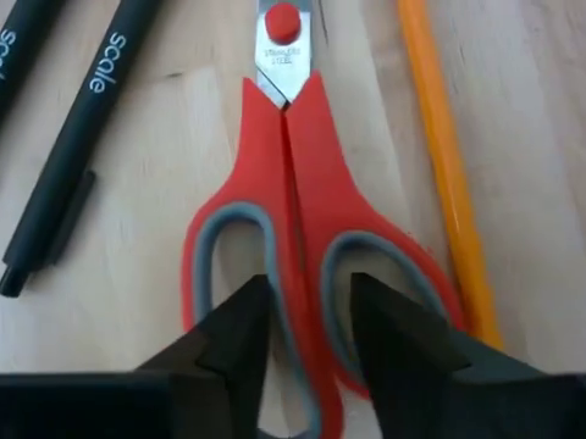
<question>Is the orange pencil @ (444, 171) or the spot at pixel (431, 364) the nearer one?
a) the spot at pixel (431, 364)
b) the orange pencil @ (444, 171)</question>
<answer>a)</answer>
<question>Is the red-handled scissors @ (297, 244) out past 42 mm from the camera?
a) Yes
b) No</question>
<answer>a)</answer>
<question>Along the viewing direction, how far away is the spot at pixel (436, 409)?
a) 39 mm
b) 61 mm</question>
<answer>b)</answer>
